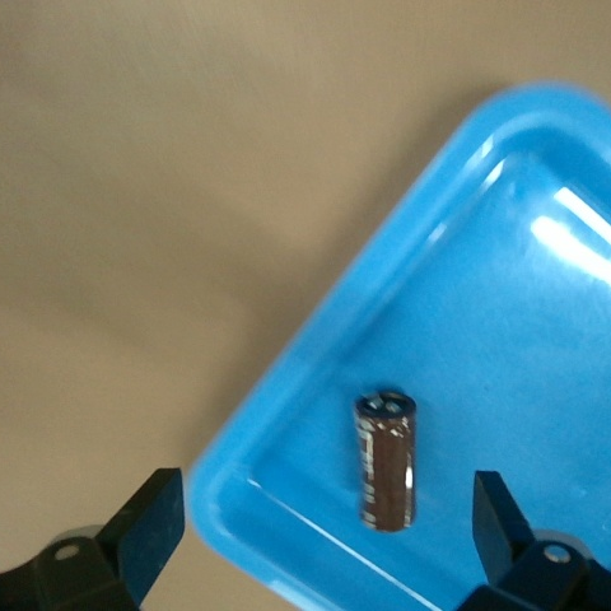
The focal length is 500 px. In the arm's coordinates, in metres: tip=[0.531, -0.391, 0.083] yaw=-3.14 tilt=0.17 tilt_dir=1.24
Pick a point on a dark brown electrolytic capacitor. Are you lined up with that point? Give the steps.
Dark brown electrolytic capacitor: at (387, 462)
Going straight down, the gripper lands at: (347, 393)
Gap right in the picture ≈ 0.019 m
Gap up in the picture ≈ -0.021 m
Picture right, in the arm's axes = (cos(yaw), sin(yaw)) = (cos(-3.14), sin(-3.14)) = (-1.000, -0.002)
Picture up, in the arm's axes = (-sin(yaw), cos(yaw)) = (0.002, -1.000)
Move = gap right * picture right + gap up * picture up = 0.019 * (-1.000, -0.002) + (-0.021) * (0.002, -1.000) = (-0.019, 0.021) m
Goal = tip + move = (0.531, -0.391) + (-0.019, 0.021) = (0.512, -0.370) m
Distance to move = sqrt((-0.019)^2 + 0.021^2) = 0.028 m
Lined up (within 0.02 m)? 0.028 >= 0.02, so no
